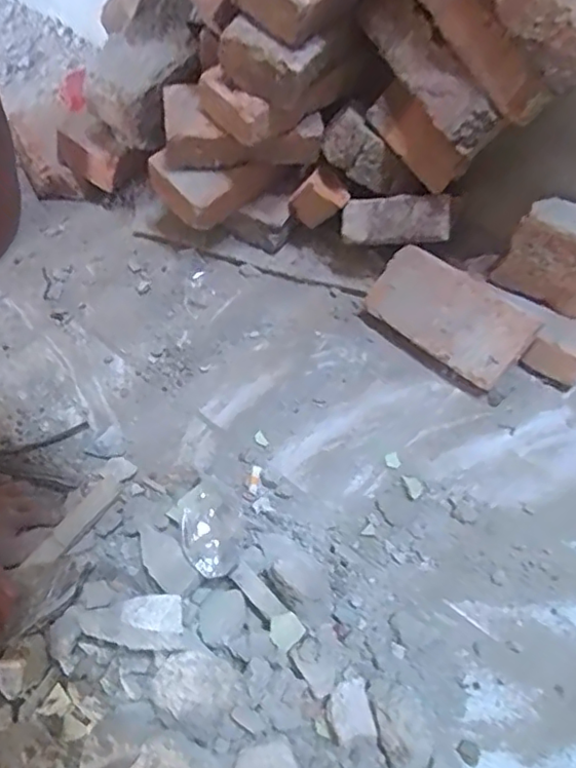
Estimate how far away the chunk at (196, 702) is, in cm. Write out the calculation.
Edge pixels: (156, 671), (230, 711)
Actual span: about 6.5 cm
Span in the image = sqrt((230 - 156)^2 + (711 - 671)^2) = 84 px
Focal length: about 590 px
Depth = focal length * actual span / span in the image = 590 * 6.5 / 84 = 45.7 cm
